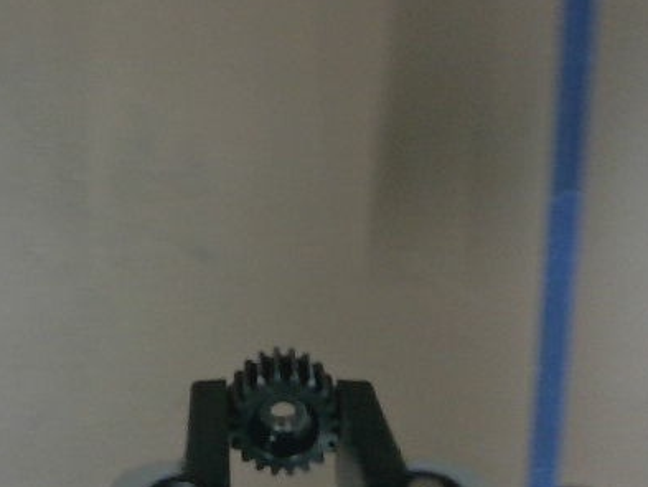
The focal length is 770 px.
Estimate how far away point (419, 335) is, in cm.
23.5
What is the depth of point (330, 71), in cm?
22.1
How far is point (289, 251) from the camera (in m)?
0.23
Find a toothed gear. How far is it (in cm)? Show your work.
Location: (295, 421)
Edge pixels: (283, 354), (283, 469)
Size in the image = 469 − 354 = 115 px
True size ≈ 2.1 cm
Distance from the camera = focal length × true size ÷ size in the image = 770 × 2.1 ÷ 115 = 14.1 cm
